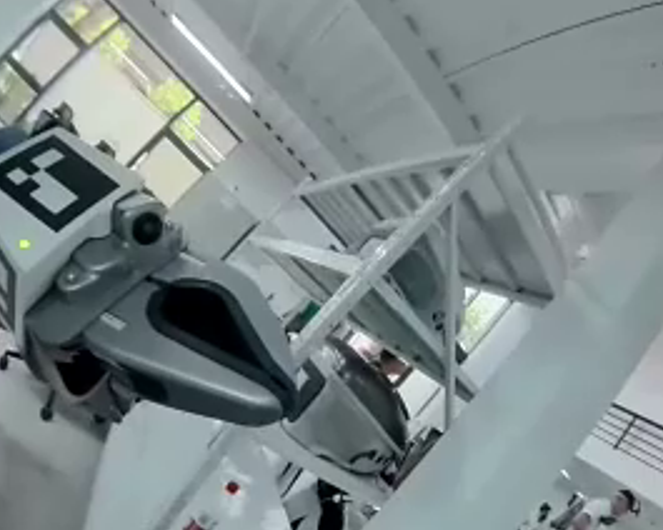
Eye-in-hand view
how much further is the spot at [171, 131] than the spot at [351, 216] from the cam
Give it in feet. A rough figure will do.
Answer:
15 ft
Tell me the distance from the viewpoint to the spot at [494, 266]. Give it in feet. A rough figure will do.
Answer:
5 ft
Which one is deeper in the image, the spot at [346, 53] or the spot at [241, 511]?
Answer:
the spot at [346, 53]
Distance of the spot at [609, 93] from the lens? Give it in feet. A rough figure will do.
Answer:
6 ft
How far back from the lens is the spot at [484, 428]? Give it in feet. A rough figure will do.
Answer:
3 ft
